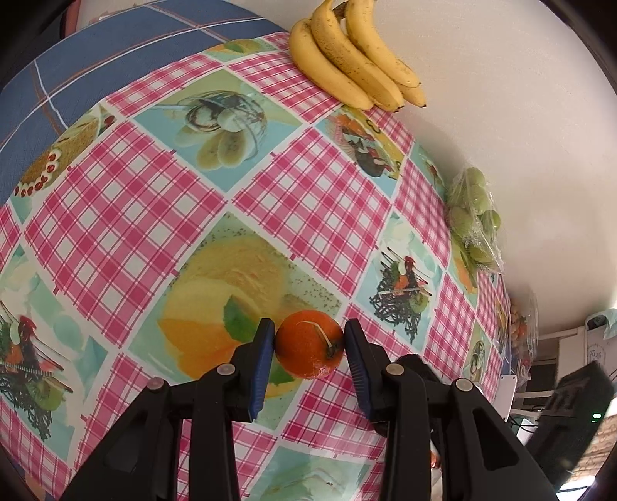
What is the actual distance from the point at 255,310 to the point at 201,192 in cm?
9.1

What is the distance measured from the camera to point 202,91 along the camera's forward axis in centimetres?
16.3

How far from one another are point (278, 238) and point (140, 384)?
0.462 feet

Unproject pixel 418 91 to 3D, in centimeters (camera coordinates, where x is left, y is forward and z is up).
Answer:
(-16.6, 25.3, 25.8)

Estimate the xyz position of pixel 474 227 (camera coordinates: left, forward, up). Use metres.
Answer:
(-0.243, 0.278, 0.055)

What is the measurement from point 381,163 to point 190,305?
255 millimetres

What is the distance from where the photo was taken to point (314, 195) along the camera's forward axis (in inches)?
7.82

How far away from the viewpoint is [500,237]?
393 millimetres

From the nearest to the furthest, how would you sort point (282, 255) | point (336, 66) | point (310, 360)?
point (310, 360), point (282, 255), point (336, 66)

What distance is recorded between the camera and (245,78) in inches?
7.44

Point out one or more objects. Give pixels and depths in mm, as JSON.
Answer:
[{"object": "small orange mandarin", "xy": [309, 344], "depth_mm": 109}]

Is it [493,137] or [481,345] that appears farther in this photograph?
[481,345]

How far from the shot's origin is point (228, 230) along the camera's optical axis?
155 mm

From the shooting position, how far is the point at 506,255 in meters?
0.41

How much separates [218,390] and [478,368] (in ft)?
1.44

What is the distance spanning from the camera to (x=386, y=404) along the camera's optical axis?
6.5 cm

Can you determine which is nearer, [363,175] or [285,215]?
[285,215]

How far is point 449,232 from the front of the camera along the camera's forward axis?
322mm
